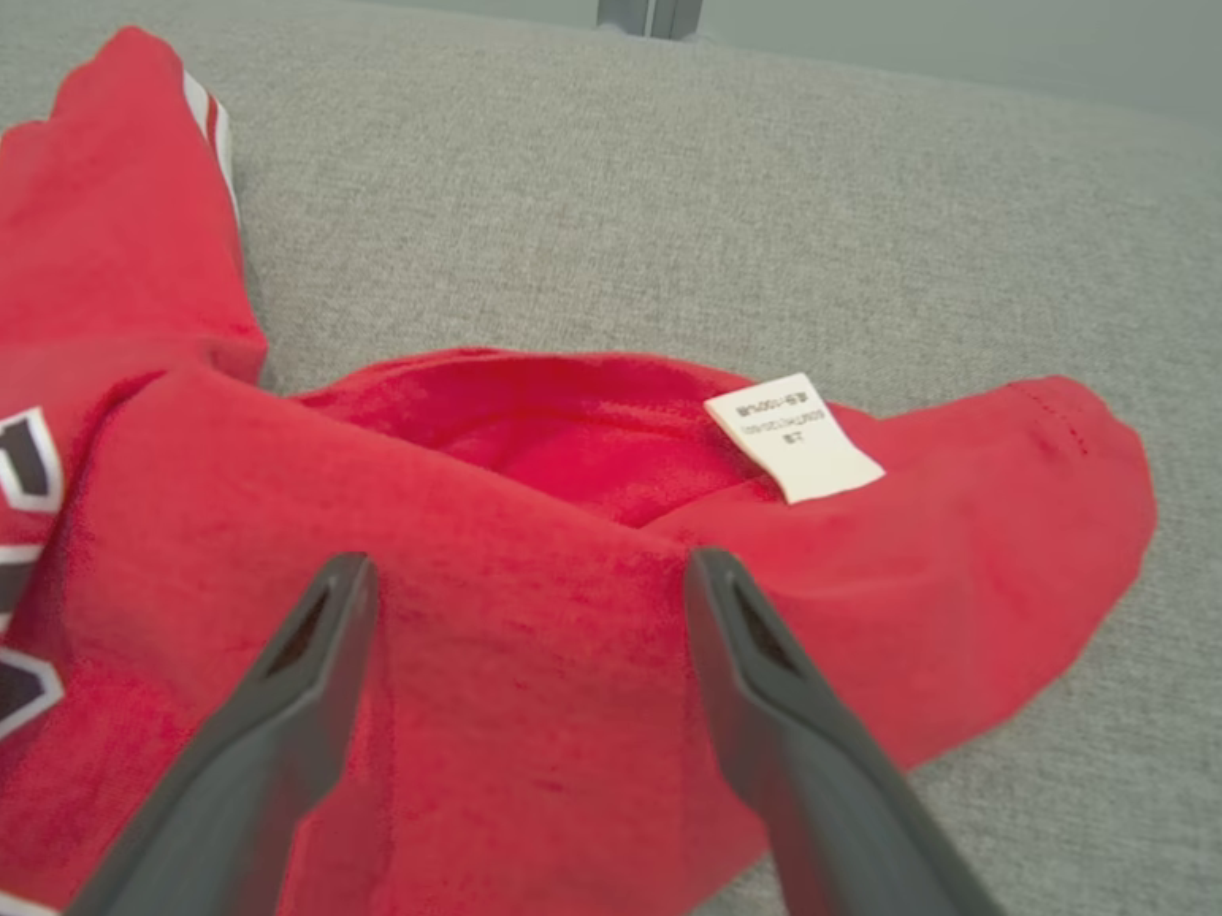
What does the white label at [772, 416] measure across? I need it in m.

0.029 m

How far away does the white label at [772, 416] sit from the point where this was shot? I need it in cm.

16.7 cm

